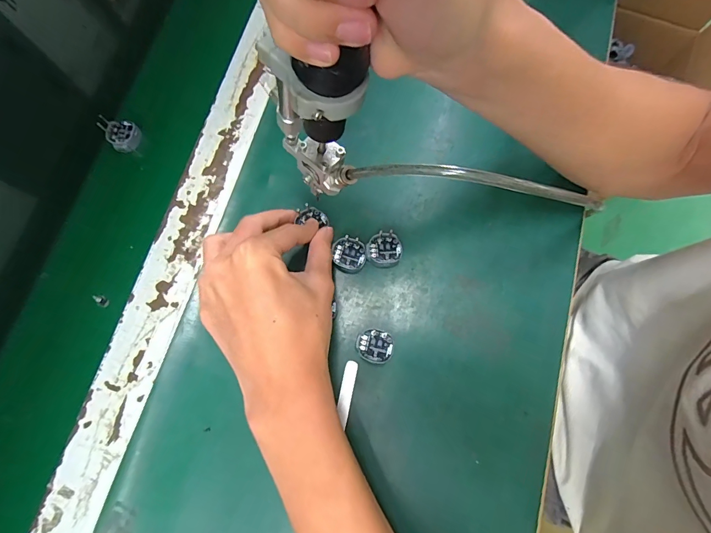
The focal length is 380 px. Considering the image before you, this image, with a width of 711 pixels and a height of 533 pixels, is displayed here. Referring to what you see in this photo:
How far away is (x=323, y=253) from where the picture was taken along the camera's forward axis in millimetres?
275

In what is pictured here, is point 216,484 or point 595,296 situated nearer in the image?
point 216,484

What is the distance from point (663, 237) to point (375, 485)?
52.5cm

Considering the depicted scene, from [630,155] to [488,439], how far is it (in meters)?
0.218

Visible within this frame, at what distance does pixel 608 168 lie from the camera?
0.257 m

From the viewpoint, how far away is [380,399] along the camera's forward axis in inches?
11.11

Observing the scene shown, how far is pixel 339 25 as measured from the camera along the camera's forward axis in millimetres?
122

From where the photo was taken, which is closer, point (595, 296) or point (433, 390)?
point (433, 390)

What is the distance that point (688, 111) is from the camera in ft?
0.784

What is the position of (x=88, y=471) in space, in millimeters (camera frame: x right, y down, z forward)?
(-195, 150, 274)

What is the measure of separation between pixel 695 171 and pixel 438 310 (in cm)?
19.8

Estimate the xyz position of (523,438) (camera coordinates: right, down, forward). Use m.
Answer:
(0.122, 0.125, 0.274)

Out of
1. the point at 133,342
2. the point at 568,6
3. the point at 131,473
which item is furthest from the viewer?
the point at 568,6

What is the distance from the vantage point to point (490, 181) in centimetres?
19.1

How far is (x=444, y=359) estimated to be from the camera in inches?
11.34

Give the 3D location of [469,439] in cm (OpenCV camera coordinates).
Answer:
(8.2, 12.6, 27.2)

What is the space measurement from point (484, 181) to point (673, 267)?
235 millimetres

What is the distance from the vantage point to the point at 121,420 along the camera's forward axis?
28.2cm

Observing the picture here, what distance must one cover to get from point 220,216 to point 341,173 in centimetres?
14.4

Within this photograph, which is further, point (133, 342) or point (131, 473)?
point (133, 342)

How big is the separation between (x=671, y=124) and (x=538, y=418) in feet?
0.708

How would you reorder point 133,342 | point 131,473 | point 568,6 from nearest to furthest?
point 131,473
point 133,342
point 568,6

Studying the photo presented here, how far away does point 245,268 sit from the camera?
0.222 meters
